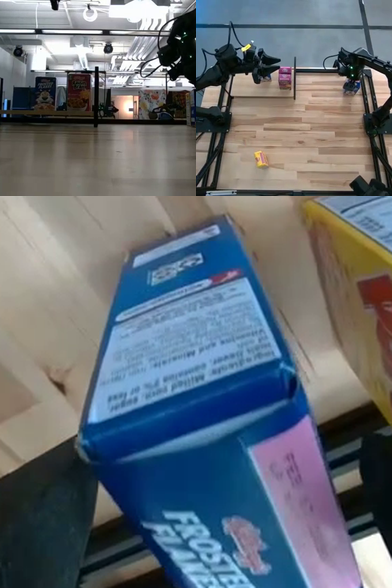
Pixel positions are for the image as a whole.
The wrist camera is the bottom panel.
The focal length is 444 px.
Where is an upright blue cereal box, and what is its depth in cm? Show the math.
Pixel: (207, 426)
Opposite edges: (97, 475), (308, 405)
Size in the image = sqrt((308 - 97)**2 + (475 - 405)**2) = 222 px
Real size ~ 3.9 cm
Distance from the camera = focal length * real size / size in the image = 444 * 3.9 / 222 = 7.8 cm
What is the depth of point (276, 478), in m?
0.078
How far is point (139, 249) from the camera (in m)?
0.177
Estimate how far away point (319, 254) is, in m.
0.172
